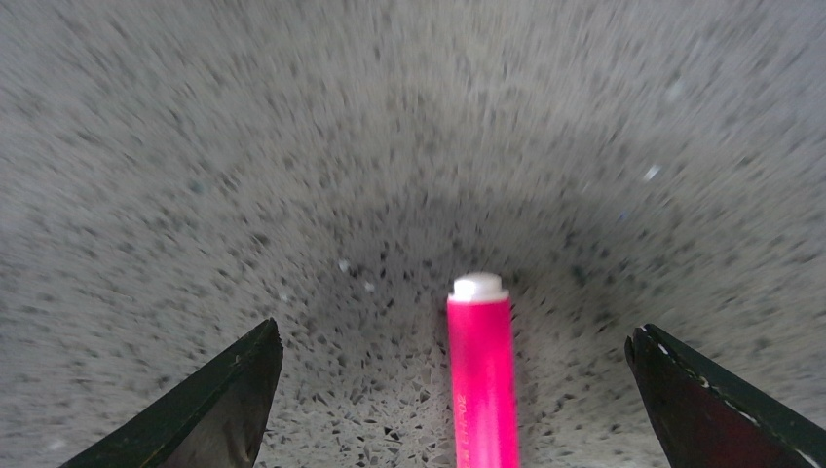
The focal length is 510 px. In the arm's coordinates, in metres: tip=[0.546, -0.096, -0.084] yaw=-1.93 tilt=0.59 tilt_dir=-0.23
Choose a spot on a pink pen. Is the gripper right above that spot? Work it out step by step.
Pink pen: at (482, 380)
Spot straight below the gripper: (451, 321)
Error right in the image: about 0.007 m
Error up in the image: about -0.016 m
Image right, in the arm's axes = (cos(yaw), sin(yaw)) = (cos(-1.93), sin(-1.93)) = (-0.352, -0.936)
Image up, in the arm's axes = (-sin(yaw), cos(yaw)) = (0.936, -0.352)
Move = error right * image right + error up * image up = 0.007 * (-0.352, -0.936) + (-0.016) * (0.936, -0.352) = (-0.017, -0.001) m
New position = tip + move = (0.546, -0.096) + (-0.017, -0.001) = (0.529, -0.097) m
Length of the move = sqrt((-0.017)^2 + (-0.001)^2) = 0.017 m
Lined up (within 0.02 m)? 0.017 < 0.02, so yes
